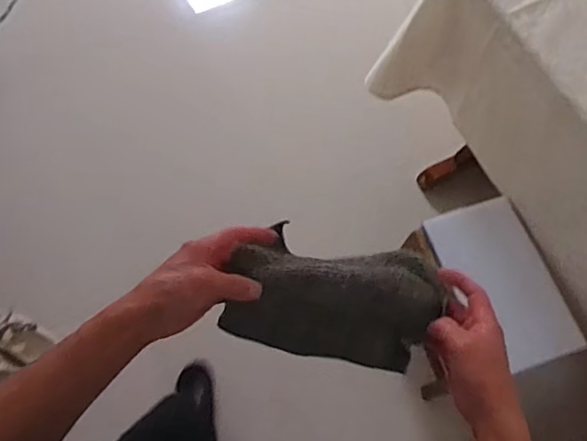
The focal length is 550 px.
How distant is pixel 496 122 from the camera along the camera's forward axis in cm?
112.6

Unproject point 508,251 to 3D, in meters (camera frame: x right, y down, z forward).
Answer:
(0.446, 0.064, 1.144)

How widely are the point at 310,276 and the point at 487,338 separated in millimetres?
178

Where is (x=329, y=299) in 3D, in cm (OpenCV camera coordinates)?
(3.7, 8.2, 57.5)

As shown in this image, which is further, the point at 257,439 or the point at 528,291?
the point at 257,439

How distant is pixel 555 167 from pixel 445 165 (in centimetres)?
64.5

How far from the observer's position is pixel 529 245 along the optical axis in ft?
3.725

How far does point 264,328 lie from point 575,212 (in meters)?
0.702

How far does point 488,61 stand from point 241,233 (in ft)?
2.420

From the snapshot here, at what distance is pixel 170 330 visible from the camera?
0.502 m

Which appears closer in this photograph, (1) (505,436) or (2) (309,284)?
(1) (505,436)

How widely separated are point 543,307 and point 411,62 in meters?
0.592

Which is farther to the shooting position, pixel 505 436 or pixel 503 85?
pixel 503 85

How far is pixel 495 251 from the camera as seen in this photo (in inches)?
45.18

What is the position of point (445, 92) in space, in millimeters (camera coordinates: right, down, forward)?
(334, -283, 1213)

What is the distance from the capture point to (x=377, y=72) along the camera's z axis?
1.303 meters

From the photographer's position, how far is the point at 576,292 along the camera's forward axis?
1063 mm

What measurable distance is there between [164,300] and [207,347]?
3.404 ft

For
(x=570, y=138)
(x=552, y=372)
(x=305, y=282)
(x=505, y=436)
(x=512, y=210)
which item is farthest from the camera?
(x=552, y=372)

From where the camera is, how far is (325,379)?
4.636 feet

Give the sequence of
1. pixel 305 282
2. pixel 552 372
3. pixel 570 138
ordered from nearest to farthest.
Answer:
pixel 305 282 → pixel 570 138 → pixel 552 372

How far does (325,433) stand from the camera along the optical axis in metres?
1.397

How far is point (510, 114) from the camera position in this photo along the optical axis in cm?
107.7
